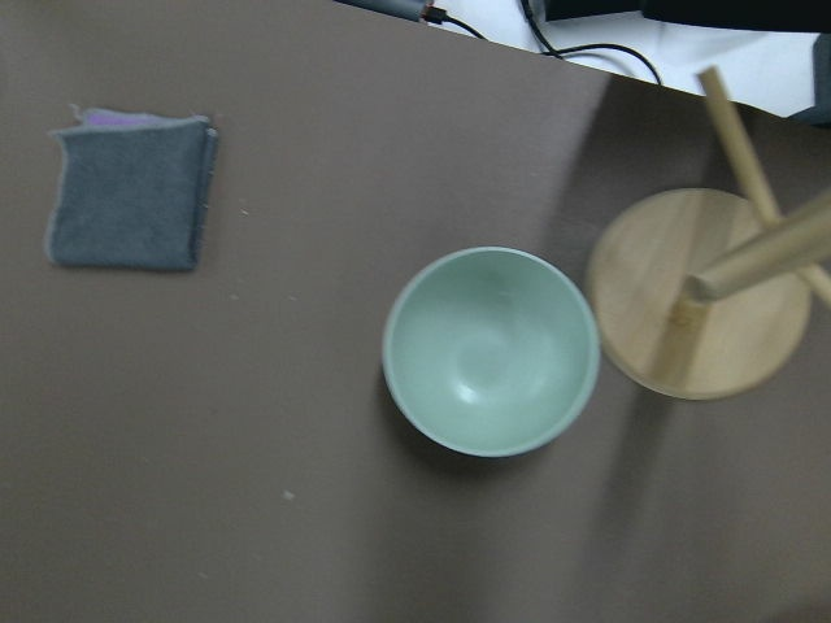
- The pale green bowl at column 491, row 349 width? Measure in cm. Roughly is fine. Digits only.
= 14
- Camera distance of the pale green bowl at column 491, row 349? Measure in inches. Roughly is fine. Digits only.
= 17
